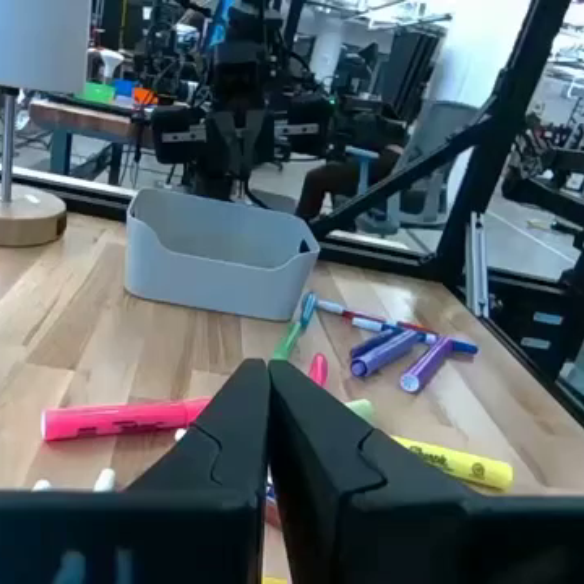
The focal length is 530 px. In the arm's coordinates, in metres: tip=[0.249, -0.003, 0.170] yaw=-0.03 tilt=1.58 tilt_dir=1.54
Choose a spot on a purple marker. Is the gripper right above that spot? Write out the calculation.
Purple marker: pixel (422, 370)
Where the gripper would land: below the image
Error right in the image ≈ 0.200 m
Error up in the image ≈ 0.336 m
Image right, in the arm's axes = (cos(yaw), sin(yaw)) = (cos(-0.03), sin(-0.03)) = (1.000, -0.030)
Image up, in the arm's axes = (-sin(yaw), cos(yaw)) = (0.030, 1.000)
Move = error right · image right + error up · image up = 0.200 · (1.000, -0.030) + 0.336 · (0.030, 1.000) = (0.210, 0.330) m
Goal = tip + move = (0.249, -0.003) + (0.210, 0.330) = (0.459, 0.327) m
Distance to move = √(0.210² + 0.330²) = 0.391 m
Lined up (within 0.02 m)? 0.391 ≥ 0.02, so no
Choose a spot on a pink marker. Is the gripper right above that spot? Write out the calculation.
Pink marker: pixel (130, 419)
Where the gripper would land: below the image
Error right in the image ≈ -0.046 m
Error up in the image ≈ 0.198 m
Image right, in the arm's axes = (cos(yaw), sin(yaw)) = (cos(-0.03), sin(-0.03)) = (1.000, -0.030)
Image up, in the arm's axes = (-sin(yaw), cos(yaw)) = (0.030, 1.000)
Move = error right · image right + error up · image up = -0.046 · (1.000, -0.030) + 0.198 · (0.030, 1.000) = (-0.040, 0.199) m
Goal = tip + move = (0.249, -0.003) + (-0.040, 0.199) = (0.209, 0.196) m
Distance to move = √((-0.040)² + 0.199²) = 0.203 m
Lined up (within 0.02 m)? 0.203 ≥ 0.02, so no
